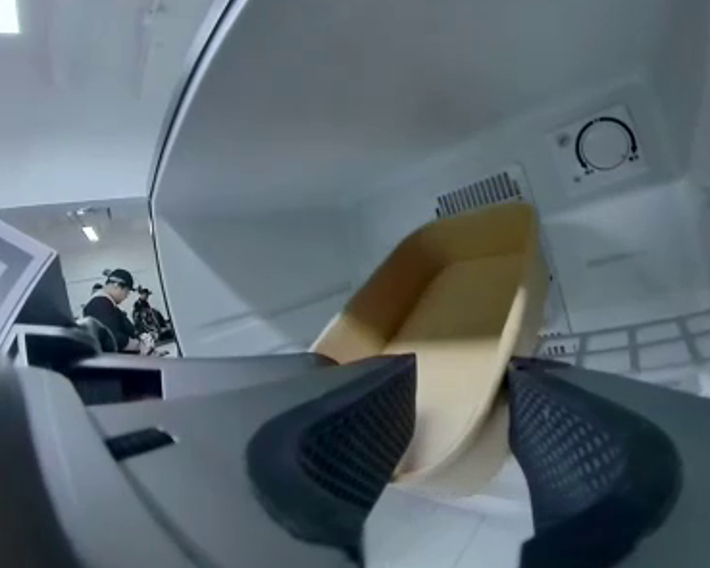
Compute the depth of the spot at <689, 87> in camera coordinates. Round it. Don't use digits.
Six centimetres
depth from camera for the spot at <659, 330>
Round it. Don't use digits.
Thirteen centimetres
Which is more close to camera, the spot at <591, 201> or the spot at <253, 83>?
The spot at <253, 83>
How far off is the spot at <224, 180> from whoever took this picture? Round it. Don't use digits.
Twenty-one centimetres
What distance is the spot at <447, 145> from the camera at? Round it. Don't use digits.
Twenty-two centimetres
how far between the spot at <253, 83> and the spot at <591, 201>
Round it. Don't use digits.
Twenty-three centimetres
Distance from the spot at <447, 145> to the spot at <659, 330>? Round it. Don't use digits.
Twenty-three centimetres
